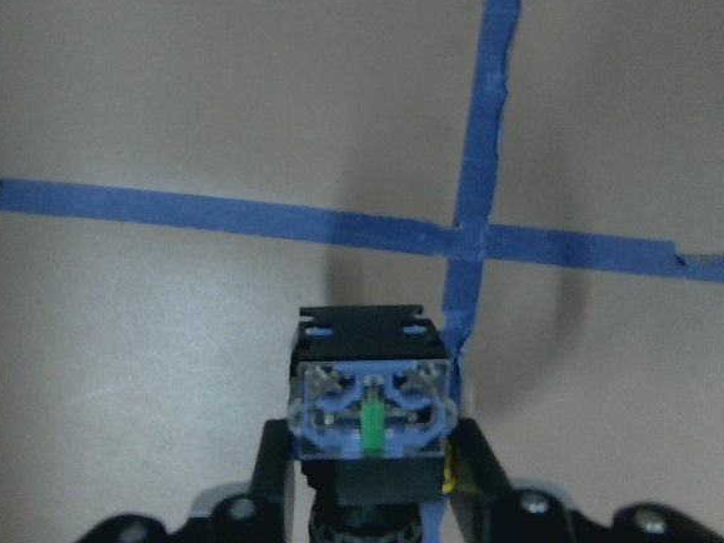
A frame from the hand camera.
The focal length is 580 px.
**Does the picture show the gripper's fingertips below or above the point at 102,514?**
above

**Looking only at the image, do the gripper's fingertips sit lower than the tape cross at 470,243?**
yes

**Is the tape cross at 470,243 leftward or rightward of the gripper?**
right

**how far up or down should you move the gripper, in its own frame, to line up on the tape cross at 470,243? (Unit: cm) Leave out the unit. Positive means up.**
5.8

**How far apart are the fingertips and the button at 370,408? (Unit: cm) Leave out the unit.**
3.2

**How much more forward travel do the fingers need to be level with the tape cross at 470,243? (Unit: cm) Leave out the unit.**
0.6

